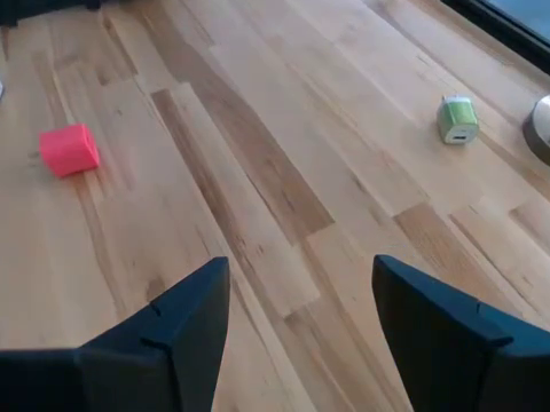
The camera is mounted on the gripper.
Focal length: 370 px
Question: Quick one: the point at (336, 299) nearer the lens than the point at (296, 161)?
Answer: Yes

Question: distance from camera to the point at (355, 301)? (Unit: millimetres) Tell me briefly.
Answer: Roughly 280 mm from the viewpoint.

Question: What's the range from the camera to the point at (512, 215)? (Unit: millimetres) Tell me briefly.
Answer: Roughly 321 mm.

